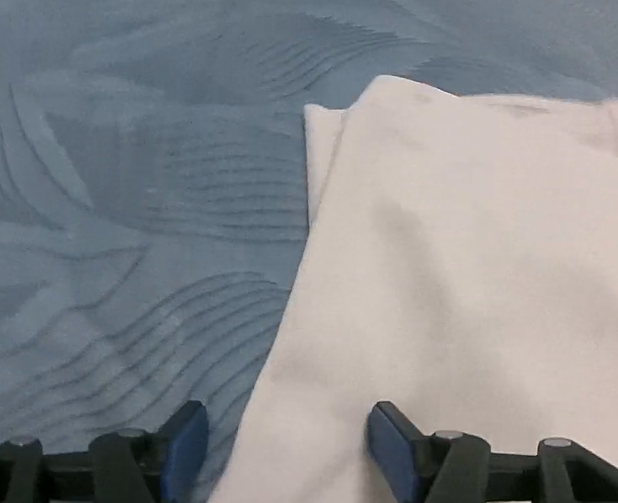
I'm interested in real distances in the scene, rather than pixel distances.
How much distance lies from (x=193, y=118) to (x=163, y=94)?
0.85 inches

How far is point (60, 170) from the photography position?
16.6 cm

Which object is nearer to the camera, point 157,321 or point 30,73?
point 157,321

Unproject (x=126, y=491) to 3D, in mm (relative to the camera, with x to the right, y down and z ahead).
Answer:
(-31, 40, 73)

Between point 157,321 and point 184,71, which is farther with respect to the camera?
point 184,71

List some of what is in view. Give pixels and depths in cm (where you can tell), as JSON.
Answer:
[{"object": "white garment", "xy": [514, 272]}, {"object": "blue bedspread", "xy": [15, 158], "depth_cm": 16.8}]

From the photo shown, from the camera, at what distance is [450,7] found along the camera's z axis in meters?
0.266

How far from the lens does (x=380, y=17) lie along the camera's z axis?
0.246 meters

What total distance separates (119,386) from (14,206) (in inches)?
3.25

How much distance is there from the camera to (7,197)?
157 mm

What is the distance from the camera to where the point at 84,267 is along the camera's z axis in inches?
5.69

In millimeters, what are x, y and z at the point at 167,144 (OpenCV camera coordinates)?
(-52, -41, 178)

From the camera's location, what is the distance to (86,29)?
0.218m

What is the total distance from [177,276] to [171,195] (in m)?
0.032

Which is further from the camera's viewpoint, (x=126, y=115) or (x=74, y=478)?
(x=126, y=115)

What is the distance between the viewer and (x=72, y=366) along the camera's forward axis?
4.96 inches

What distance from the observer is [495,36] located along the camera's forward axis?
0.254 m
